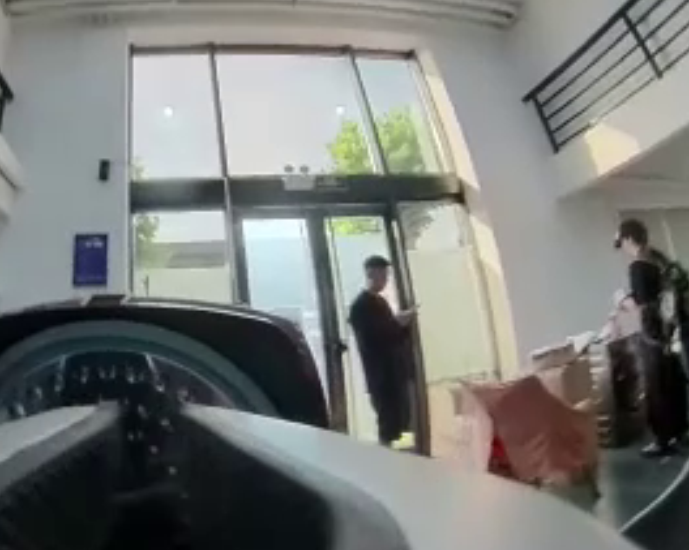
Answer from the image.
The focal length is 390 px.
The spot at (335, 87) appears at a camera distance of 14 feet.
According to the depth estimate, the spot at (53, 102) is 9 feet from the camera.
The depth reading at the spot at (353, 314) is 10 feet.
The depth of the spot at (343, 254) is 13 feet.
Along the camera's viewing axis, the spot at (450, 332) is 14 feet out.
